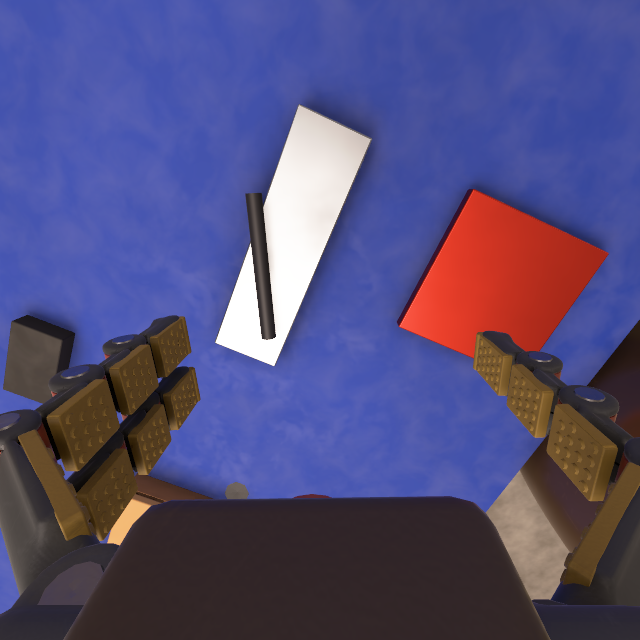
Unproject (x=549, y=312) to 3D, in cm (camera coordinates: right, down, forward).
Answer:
(25.0, -0.8, 38.7)

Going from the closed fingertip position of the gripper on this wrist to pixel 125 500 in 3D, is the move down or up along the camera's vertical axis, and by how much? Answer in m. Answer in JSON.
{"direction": "down", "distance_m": 0.042}

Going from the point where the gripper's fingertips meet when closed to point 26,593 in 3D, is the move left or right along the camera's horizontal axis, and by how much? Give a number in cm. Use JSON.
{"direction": "left", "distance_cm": 4.5}

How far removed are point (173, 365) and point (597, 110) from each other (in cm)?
43.2

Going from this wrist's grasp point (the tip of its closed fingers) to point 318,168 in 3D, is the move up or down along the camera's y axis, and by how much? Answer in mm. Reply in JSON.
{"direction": "up", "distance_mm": 161}

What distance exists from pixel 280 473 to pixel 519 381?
43.8 cm

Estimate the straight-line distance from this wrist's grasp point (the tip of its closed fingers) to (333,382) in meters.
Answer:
0.28

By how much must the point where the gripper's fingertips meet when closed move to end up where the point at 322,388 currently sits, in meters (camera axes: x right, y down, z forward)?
(-0.002, 0.071, 0.281)

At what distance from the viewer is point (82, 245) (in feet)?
1.31

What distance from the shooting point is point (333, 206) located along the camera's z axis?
0.35 m

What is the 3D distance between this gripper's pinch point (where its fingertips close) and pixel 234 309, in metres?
0.25

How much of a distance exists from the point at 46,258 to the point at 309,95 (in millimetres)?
342

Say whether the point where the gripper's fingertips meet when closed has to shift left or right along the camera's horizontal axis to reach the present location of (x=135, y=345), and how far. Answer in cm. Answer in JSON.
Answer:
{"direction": "left", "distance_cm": 7.4}

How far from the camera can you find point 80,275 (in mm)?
411

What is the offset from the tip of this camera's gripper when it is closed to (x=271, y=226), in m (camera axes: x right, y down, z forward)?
(-0.054, -0.111, 0.191)

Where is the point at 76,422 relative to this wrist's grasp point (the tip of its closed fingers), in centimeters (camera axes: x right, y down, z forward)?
(-7.1, 1.2, -7.2)

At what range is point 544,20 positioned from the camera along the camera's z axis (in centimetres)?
31.4

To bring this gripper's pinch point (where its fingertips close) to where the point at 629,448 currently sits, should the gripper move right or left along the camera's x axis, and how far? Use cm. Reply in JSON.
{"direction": "right", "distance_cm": 7.0}

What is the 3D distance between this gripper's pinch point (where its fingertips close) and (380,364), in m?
0.28

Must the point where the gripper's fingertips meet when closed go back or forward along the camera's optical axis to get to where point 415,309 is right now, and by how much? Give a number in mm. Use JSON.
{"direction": "forward", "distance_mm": 224}
